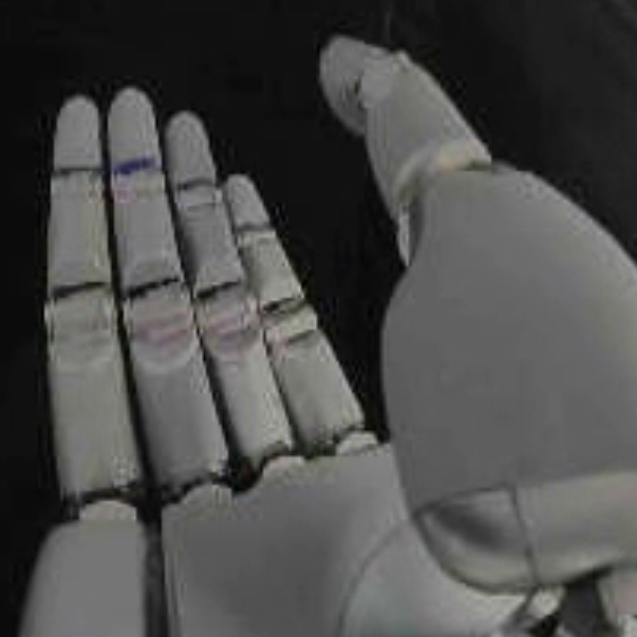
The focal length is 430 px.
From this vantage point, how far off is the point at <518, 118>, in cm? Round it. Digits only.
71

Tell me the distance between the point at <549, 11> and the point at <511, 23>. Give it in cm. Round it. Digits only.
15

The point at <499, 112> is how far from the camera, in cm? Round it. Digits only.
70

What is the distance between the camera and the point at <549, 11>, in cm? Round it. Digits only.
75

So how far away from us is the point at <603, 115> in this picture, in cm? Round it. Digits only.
81

